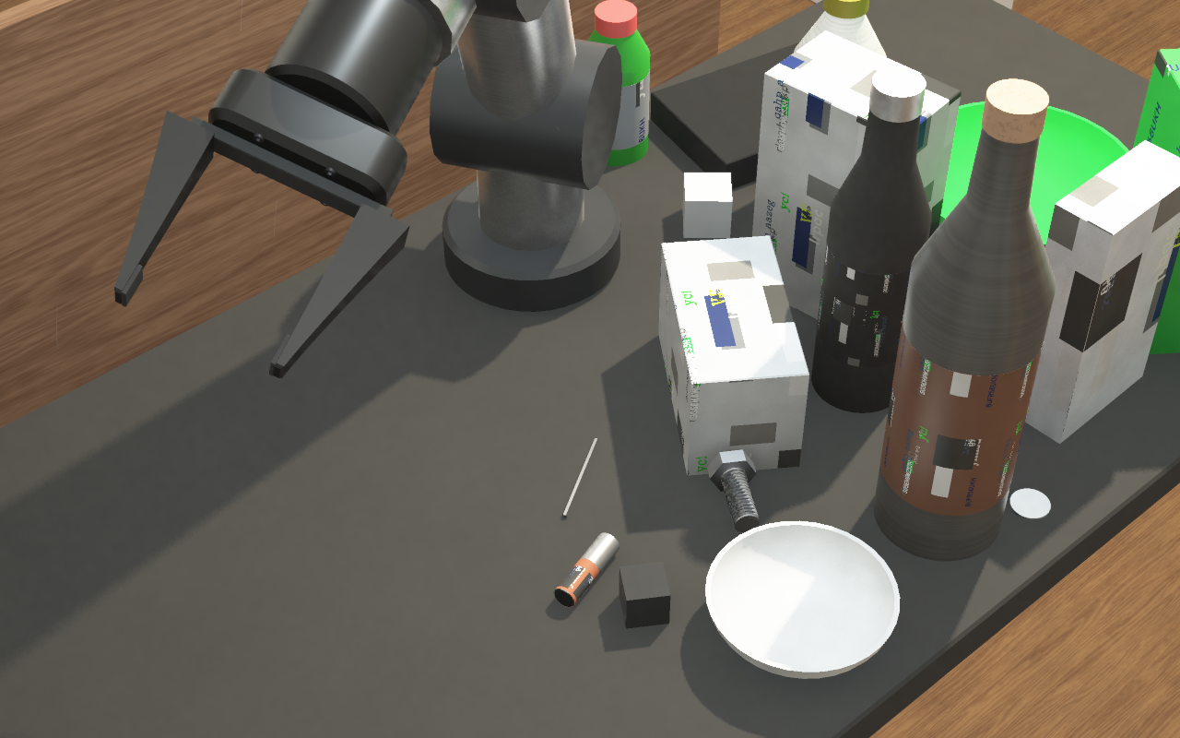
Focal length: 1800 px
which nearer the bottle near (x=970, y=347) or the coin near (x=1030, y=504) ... The bottle.
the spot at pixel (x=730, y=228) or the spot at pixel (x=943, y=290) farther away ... The spot at pixel (x=730, y=228).
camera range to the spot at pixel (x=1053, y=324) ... 1074 millimetres.
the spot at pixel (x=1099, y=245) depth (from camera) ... 1016 millimetres.
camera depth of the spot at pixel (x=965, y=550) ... 1048 millimetres.
